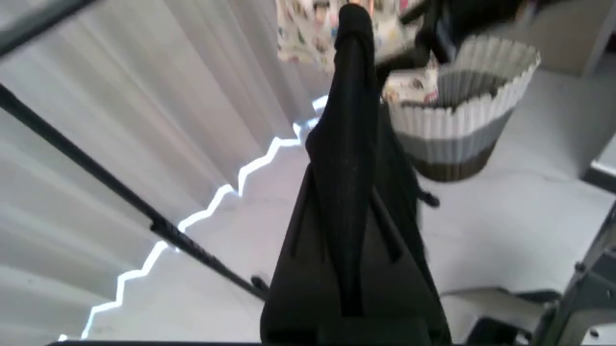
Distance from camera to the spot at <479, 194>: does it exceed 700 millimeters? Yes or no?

Yes.

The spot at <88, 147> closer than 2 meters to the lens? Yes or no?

Yes.

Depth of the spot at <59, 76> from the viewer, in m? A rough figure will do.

0.98 meters.

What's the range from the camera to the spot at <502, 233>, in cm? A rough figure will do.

115 centimeters.

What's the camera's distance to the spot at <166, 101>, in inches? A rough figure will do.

49 inches.

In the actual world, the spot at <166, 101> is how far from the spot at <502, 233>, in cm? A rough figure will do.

139 centimeters.

